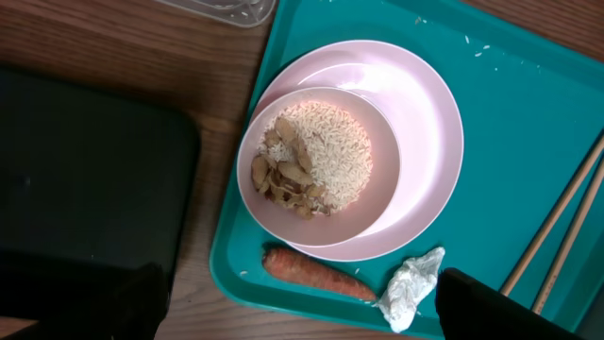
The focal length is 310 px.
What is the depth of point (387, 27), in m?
0.251
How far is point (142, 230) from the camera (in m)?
0.263
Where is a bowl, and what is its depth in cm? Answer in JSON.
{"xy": [327, 230], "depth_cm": 25.0}
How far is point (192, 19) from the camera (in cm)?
23.3
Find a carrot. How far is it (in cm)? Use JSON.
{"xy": [288, 264], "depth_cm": 26.5}
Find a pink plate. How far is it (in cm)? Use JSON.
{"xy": [370, 67], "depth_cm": 25.1}
